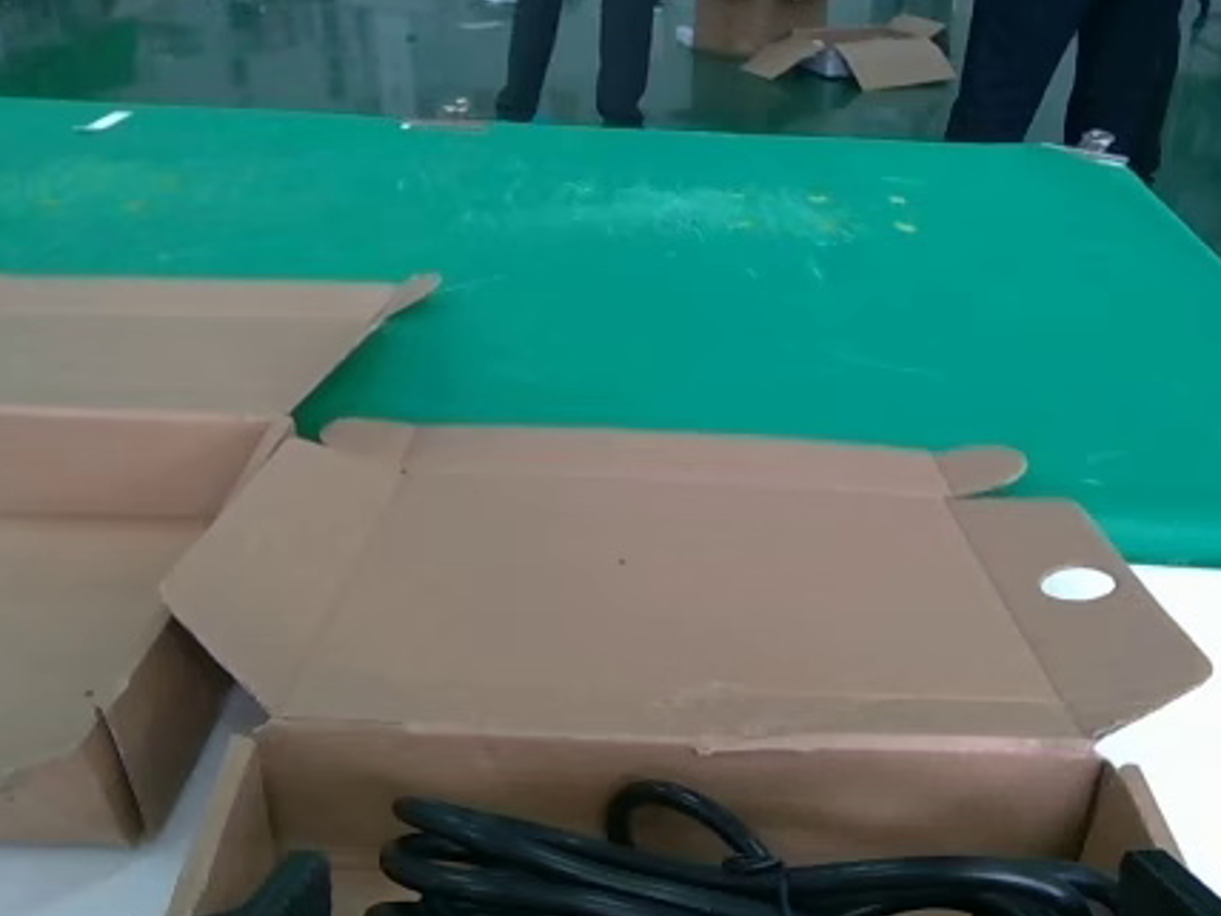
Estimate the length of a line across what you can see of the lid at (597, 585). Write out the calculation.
Physical size ≈ 31.8 cm
Opposite edges: (179, 567), (1162, 611)
Size in pixels = √((1162 - 179)² + (611 - 567)²) = 984 px
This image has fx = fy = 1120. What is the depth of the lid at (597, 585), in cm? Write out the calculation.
Depth = focal length · physical size / size in pixels = 1120 · 31.8 / 984 = 36.2 cm
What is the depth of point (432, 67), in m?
3.949
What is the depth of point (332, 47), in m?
4.219
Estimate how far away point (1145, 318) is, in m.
0.641
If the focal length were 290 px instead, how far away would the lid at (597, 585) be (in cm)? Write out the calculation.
Depth = focal length · physical size / size in pixels = 290 · 31.8 / 984 = 9.4 cm
